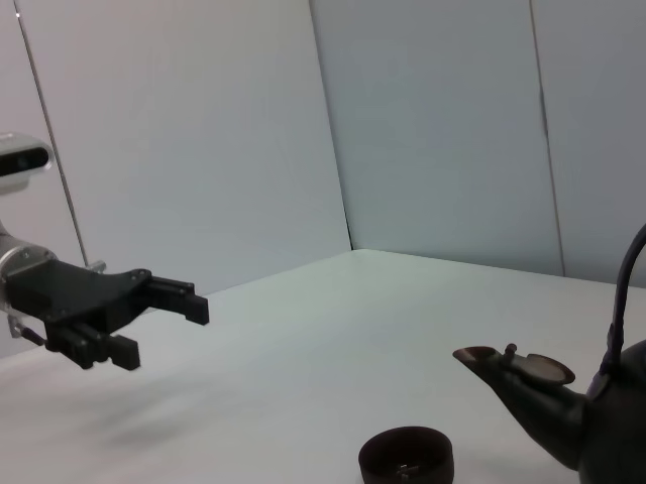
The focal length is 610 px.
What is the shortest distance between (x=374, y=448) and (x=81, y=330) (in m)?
0.209

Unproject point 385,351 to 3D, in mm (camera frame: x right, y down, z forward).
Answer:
(50, 98, 554)

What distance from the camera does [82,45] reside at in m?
0.741

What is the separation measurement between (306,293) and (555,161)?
0.337m

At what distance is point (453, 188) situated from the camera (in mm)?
791

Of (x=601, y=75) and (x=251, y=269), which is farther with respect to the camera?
(x=251, y=269)

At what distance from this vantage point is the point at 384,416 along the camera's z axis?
43.5 cm

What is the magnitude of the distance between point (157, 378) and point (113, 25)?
0.444 metres

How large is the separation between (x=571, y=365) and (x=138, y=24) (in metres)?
0.639

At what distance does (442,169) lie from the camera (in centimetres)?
79.8

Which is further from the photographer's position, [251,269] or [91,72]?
[251,269]

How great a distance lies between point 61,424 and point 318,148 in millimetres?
549

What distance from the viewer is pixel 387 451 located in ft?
1.195

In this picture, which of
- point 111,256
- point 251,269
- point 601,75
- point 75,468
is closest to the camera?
point 75,468

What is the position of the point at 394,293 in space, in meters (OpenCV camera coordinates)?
(0.076, 0.060, 0.719)

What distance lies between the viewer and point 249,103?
34.05 inches

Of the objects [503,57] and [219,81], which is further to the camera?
[219,81]

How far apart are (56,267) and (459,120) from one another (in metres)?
0.495

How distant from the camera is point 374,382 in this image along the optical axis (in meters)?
0.493

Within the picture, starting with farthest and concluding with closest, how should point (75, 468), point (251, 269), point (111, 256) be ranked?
1. point (251, 269)
2. point (111, 256)
3. point (75, 468)

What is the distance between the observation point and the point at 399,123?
834mm

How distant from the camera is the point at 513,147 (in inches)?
27.63

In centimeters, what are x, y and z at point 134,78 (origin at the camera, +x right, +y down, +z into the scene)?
(-24.6, -20.9, 77.7)
